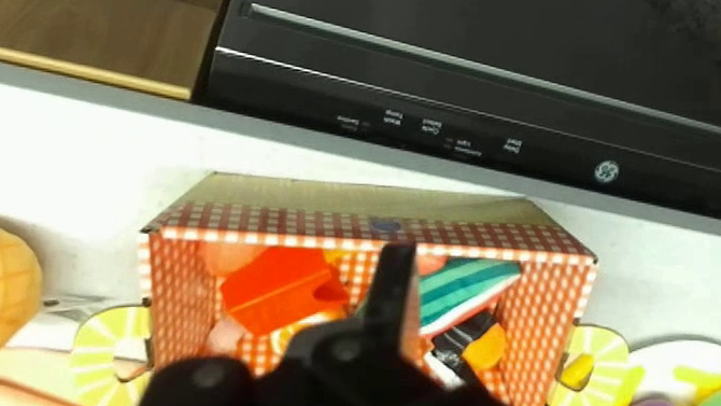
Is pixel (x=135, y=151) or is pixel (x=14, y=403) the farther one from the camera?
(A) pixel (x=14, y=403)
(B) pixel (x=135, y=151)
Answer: A
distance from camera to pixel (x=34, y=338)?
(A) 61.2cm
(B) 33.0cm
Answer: A
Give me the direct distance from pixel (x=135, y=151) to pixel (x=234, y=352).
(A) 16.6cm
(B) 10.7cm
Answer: A
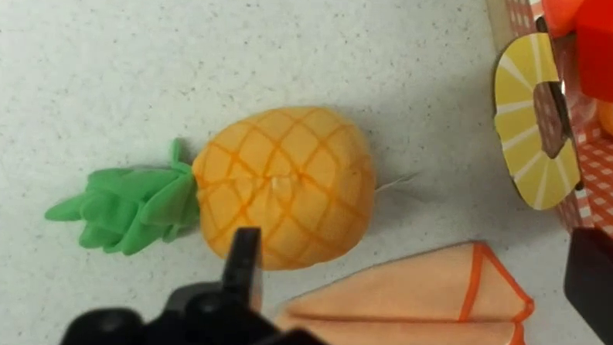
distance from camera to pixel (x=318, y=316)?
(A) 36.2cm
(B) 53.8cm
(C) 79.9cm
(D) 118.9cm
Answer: A
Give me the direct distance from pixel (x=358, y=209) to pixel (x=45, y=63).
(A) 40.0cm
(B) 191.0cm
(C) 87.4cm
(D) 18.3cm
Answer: D
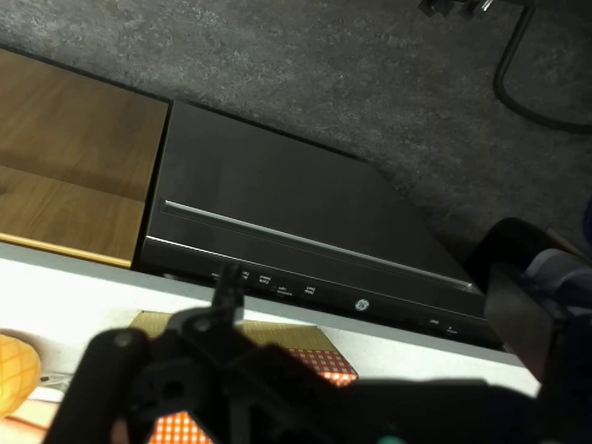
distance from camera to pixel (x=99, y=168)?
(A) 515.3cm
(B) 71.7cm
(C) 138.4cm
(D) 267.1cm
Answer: B
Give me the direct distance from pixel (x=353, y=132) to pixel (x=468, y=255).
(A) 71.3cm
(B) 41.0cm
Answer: A
